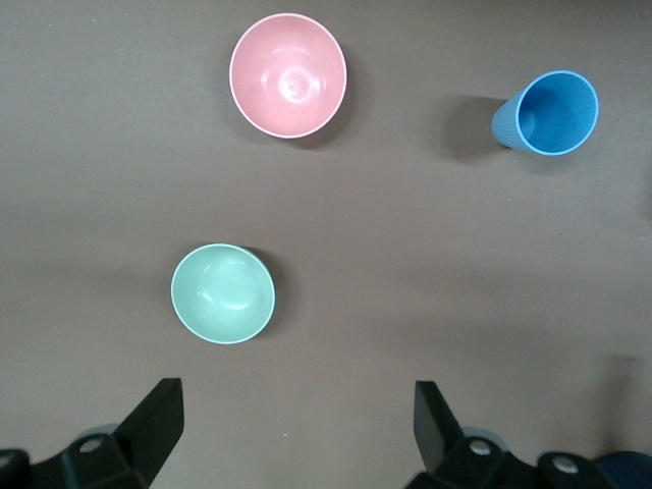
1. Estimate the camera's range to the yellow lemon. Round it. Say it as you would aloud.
not in frame
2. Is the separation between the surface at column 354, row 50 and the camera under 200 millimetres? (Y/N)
N
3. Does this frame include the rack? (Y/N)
N
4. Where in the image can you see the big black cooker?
not found
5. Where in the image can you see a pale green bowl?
column 223, row 294
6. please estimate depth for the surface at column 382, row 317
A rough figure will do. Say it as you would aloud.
five hundred fifty-eight millimetres
